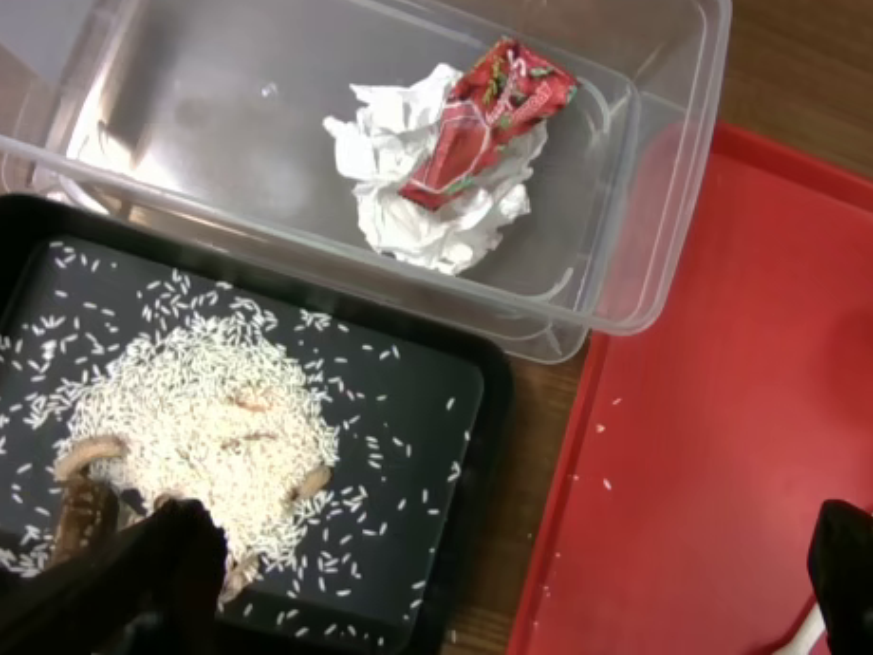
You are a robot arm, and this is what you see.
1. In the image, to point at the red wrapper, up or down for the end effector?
up
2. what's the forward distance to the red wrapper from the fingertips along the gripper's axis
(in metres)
0.301
